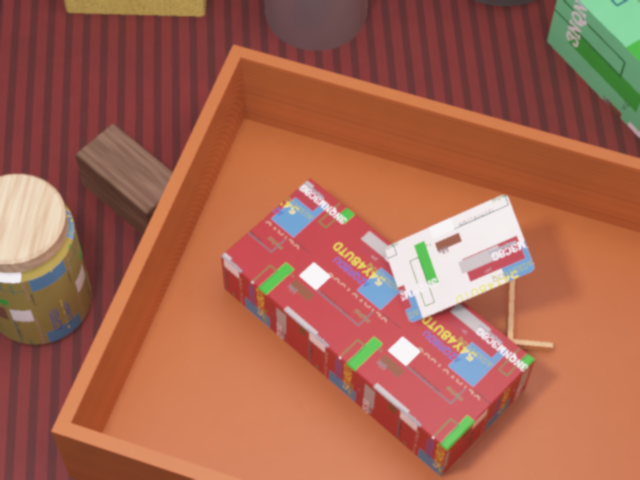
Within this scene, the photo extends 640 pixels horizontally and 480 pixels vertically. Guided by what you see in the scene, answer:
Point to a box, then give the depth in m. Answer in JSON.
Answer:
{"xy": [369, 329], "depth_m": 0.881}

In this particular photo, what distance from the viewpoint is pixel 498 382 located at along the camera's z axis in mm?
864

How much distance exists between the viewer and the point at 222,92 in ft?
3.083

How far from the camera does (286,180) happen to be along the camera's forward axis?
0.991 metres

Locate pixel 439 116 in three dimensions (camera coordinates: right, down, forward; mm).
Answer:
(80, -82, 936)

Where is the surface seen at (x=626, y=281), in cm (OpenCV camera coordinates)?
(20.8, 2.8, 95.3)

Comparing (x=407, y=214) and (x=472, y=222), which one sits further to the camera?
(x=407, y=214)

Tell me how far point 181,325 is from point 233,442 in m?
0.091

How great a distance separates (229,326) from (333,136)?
6.39 inches

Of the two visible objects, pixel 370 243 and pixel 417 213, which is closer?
pixel 370 243

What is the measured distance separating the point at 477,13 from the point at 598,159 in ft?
0.673

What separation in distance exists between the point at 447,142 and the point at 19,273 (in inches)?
11.93

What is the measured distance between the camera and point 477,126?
932mm

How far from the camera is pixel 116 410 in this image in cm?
90.1

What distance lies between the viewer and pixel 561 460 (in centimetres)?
88.7

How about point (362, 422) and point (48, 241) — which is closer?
point (48, 241)

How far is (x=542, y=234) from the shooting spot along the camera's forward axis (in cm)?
97.1

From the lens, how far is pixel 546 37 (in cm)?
106.2
